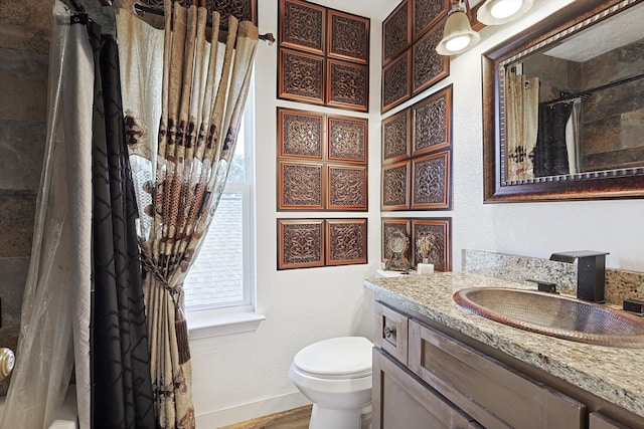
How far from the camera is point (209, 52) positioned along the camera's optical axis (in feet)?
4.96

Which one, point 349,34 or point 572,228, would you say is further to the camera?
point 349,34

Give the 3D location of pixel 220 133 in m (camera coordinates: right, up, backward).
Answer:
(-0.53, 0.43, -1.54)

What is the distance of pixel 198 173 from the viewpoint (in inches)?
58.5

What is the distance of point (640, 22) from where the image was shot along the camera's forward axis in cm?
83

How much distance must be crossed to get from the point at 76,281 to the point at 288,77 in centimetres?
149

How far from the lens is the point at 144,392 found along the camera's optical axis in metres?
1.29

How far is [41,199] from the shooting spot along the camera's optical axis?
1.12 meters

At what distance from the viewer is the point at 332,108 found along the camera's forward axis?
1.95m

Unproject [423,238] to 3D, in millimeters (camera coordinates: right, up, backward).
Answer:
(573, -137, -1668)

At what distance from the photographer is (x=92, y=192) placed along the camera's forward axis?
1144 millimetres

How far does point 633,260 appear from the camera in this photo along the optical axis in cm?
86

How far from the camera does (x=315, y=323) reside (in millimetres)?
1915

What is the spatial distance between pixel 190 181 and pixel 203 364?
1.02 metres

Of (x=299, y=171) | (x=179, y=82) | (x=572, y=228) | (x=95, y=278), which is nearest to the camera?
(x=572, y=228)

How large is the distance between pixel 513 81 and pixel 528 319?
3.01ft

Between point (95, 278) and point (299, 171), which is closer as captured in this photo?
point (95, 278)

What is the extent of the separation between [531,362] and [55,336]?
1.52 m

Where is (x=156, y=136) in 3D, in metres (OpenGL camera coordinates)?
(-0.80, 0.38, -1.42)

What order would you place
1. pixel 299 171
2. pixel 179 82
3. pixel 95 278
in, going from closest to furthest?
pixel 95 278, pixel 179 82, pixel 299 171

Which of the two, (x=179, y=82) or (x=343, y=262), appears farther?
(x=343, y=262)

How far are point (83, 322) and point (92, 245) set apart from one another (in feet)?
0.98

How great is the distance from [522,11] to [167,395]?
2.13 metres
